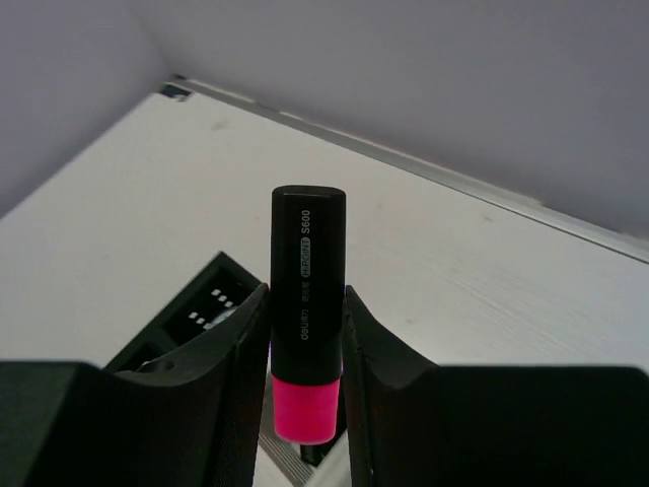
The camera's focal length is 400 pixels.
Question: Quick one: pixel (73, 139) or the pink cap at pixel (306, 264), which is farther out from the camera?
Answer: pixel (73, 139)

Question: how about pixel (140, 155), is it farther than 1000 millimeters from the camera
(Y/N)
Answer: N

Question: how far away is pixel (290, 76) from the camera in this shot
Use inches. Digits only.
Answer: 24.7

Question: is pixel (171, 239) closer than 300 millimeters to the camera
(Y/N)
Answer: N

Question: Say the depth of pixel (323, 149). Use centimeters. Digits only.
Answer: 61.8

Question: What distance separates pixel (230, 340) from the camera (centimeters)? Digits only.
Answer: 9.3

